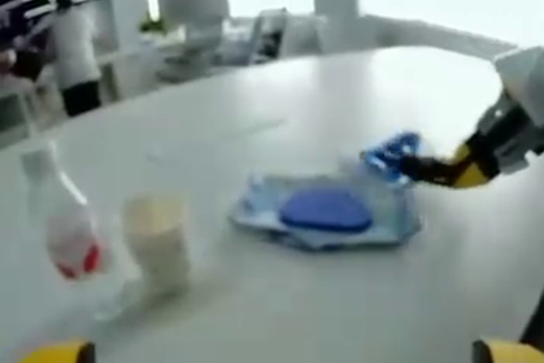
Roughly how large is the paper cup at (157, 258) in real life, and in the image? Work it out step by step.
Actual size ≈ 9.5 cm
Opposite edges: (152, 196), (160, 294)
Size in the image = √((160 - 152)² + (294 - 196)²) = 98 px
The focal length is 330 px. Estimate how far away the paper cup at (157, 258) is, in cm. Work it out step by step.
Depth = focal length × actual size / size in the image = 330 × 9.5 / 98 = 32.0 cm
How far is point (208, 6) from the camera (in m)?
4.198
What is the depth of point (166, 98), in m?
0.913
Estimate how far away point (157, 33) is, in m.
3.043
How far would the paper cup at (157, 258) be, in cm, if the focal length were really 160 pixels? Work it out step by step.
Depth = focal length × actual size / size in the image = 160 × 9.5 / 98 = 15.5 cm
